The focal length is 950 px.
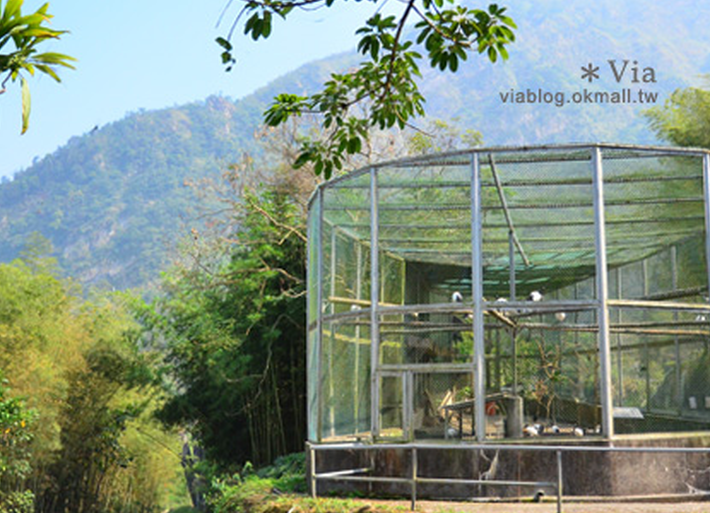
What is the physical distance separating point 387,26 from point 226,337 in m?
14.1

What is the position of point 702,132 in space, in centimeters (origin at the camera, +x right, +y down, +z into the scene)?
(729, -261, 2020)

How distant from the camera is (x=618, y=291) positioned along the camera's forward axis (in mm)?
12516

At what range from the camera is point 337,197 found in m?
10.3

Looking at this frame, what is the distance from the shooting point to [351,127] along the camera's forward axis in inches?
195

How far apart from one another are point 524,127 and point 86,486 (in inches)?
2299

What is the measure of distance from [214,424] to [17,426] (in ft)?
13.3

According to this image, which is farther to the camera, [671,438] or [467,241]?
[467,241]

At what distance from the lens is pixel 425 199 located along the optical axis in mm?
9918

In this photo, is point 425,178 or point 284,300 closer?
point 425,178

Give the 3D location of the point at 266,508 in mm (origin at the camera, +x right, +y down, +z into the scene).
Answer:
(-758, 2144, 8119)

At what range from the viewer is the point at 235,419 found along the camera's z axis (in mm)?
19393

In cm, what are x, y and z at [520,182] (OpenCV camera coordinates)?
(163, -74, 944)

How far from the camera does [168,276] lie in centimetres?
2083

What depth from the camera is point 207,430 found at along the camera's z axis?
65.8ft

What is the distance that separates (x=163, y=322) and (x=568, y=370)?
39.6 ft

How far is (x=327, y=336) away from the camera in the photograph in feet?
33.2

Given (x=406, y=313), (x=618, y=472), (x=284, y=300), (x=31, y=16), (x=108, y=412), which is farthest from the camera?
(x=108, y=412)

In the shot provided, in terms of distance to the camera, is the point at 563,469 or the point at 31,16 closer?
the point at 31,16

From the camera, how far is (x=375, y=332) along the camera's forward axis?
373 inches

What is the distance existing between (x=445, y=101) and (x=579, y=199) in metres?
57.9

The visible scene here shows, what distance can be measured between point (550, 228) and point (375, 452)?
11.8ft

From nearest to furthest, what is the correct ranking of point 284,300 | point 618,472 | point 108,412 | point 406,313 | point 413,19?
point 413,19 → point 618,472 → point 406,313 → point 284,300 → point 108,412
